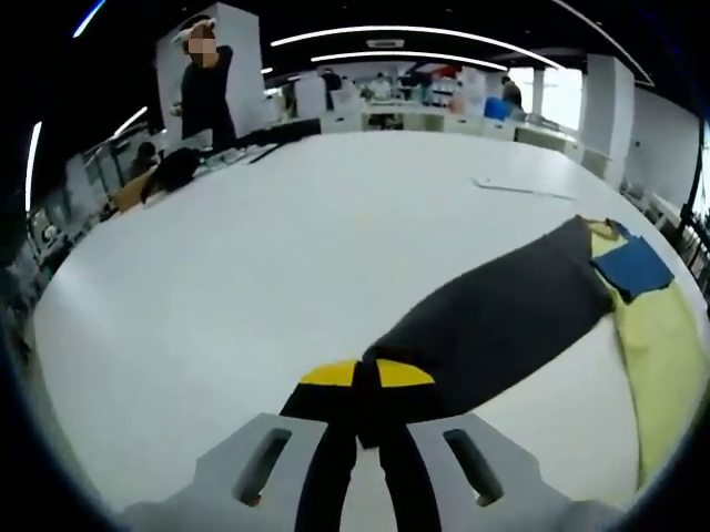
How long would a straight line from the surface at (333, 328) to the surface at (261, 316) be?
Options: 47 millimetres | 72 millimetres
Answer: 72 millimetres
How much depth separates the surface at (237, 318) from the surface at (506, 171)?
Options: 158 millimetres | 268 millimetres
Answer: 268 millimetres
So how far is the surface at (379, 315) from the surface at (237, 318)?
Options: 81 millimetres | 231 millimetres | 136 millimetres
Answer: 136 millimetres
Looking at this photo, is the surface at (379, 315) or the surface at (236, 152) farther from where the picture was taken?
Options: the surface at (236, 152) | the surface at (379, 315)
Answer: the surface at (236, 152)
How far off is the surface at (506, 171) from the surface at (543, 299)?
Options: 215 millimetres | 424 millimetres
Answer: 424 millimetres
